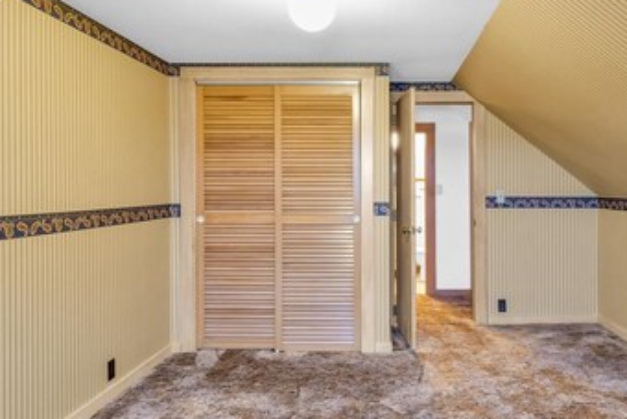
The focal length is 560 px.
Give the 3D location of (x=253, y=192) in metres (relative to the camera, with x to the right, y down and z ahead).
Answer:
(-0.41, -0.12, 4.15)

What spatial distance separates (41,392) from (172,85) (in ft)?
7.34

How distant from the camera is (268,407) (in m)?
3.09

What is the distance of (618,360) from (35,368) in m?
3.43

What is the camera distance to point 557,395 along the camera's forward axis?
119 inches

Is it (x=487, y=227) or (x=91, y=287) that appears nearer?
(x=91, y=287)

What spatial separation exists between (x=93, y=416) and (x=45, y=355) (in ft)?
1.76

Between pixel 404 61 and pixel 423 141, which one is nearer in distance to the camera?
pixel 404 61

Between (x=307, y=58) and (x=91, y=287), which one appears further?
(x=307, y=58)

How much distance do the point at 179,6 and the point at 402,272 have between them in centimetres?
244

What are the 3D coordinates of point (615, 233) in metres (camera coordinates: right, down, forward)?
(2.42, 0.19, 4.20)

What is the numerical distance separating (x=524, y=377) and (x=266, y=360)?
1.71 meters

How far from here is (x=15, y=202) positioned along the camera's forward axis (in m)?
2.56

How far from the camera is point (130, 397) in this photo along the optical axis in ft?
11.0

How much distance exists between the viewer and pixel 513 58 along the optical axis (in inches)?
124

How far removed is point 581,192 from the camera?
4540 millimetres

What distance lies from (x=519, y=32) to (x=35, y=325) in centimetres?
273

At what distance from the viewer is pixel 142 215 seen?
3.76 metres

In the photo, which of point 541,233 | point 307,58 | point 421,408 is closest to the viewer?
point 421,408

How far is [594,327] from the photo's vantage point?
4.39 meters

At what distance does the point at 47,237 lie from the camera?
9.09 feet

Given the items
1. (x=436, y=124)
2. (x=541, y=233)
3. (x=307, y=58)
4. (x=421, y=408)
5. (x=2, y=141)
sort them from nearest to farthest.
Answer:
(x=2, y=141), (x=421, y=408), (x=307, y=58), (x=541, y=233), (x=436, y=124)

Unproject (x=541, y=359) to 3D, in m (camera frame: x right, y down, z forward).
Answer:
(1.57, 1.03, 3.68)
